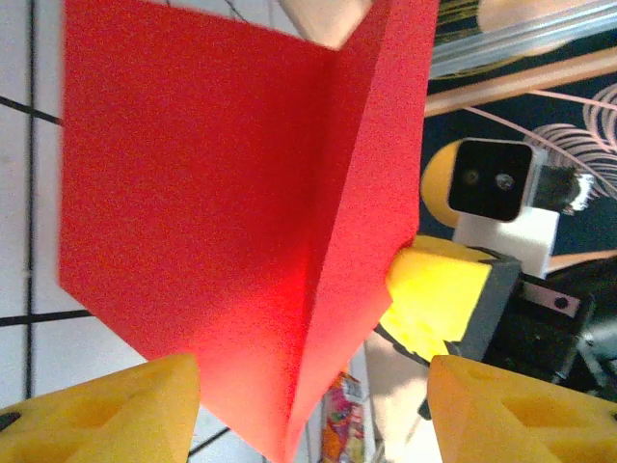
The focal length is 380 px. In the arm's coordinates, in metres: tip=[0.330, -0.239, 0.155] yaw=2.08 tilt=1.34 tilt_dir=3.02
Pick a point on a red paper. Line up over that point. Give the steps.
Red paper: at (241, 168)
Where the gripper would land: left of the image
Error right in the image ≈ 0.005 m
Error up in the image ≈ 0.072 m
Image right, in the arm's axes = (cos(yaw), sin(yaw)) = (cos(2.08), sin(2.08)) = (-0.487, 0.873)
Image up, in the arm's axes = (-sin(yaw), cos(yaw)) = (-0.873, -0.487)
Move = error right × image right + error up × image up = 0.005 × (-0.487, 0.873) + 0.072 × (-0.873, -0.487) = (-0.065, -0.031) m
New position = tip + move = (0.330, -0.239) + (-0.065, -0.031) = (0.265, -0.270) m
Length of the move = √((-0.065)² + (-0.031)²) = 0.072 m
Lined up before the move (within 0.02 m)? 0.072 ≥ 0.02, so no
